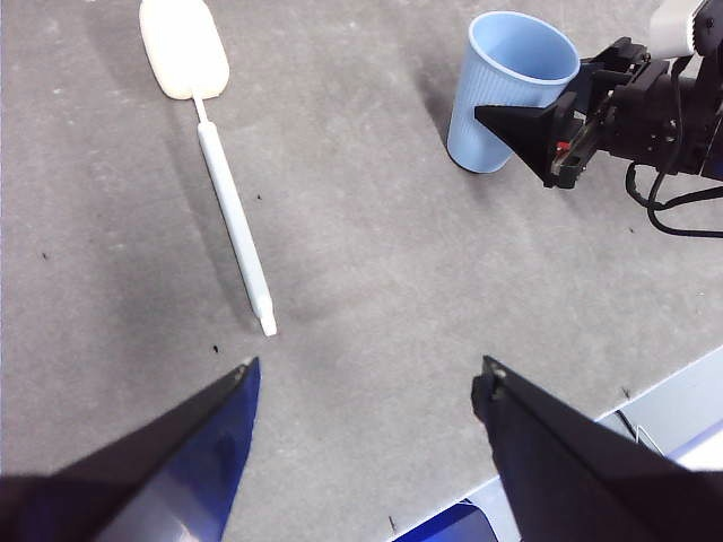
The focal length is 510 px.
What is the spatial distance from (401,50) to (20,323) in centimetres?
39.9

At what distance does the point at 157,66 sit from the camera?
1.259ft

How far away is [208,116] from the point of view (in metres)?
0.412

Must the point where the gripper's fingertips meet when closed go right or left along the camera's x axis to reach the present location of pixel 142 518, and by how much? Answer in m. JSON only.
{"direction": "left", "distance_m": 0.034}

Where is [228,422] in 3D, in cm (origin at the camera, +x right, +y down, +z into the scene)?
(-2.9, 3.1, 10.6)

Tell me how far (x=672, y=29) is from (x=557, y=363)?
240mm

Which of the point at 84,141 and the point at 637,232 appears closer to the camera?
the point at 84,141

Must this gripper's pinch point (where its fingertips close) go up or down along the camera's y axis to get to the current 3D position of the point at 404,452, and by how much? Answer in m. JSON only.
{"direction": "down", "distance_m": 0.094}

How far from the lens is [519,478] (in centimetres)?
10.7

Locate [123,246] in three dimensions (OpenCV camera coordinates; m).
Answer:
(-0.167, -0.017, 0.349)

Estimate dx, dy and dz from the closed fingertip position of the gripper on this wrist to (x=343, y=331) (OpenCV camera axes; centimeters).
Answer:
(-1.9, 1.6, 23.5)

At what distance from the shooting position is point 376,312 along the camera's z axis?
0.381 m

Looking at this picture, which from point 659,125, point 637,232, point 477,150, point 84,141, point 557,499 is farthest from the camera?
point 637,232

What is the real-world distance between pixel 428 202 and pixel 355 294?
0.112 meters

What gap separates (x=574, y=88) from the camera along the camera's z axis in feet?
1.255

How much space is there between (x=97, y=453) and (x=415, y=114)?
17.21 inches

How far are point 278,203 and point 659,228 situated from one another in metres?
0.342

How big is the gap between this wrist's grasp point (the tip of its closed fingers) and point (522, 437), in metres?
0.043

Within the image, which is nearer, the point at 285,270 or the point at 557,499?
the point at 557,499

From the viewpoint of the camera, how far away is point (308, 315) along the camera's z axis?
1.197 ft

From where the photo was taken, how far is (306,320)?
363mm

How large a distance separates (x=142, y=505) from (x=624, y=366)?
0.425 metres

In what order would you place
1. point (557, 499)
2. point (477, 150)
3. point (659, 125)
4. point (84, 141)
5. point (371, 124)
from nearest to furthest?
point (557, 499) < point (659, 125) < point (84, 141) < point (477, 150) < point (371, 124)

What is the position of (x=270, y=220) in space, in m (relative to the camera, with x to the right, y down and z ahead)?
(-0.075, -0.039, 0.388)

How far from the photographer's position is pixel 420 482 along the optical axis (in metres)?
0.340

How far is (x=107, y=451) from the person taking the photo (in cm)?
8.6

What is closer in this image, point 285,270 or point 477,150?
point 285,270
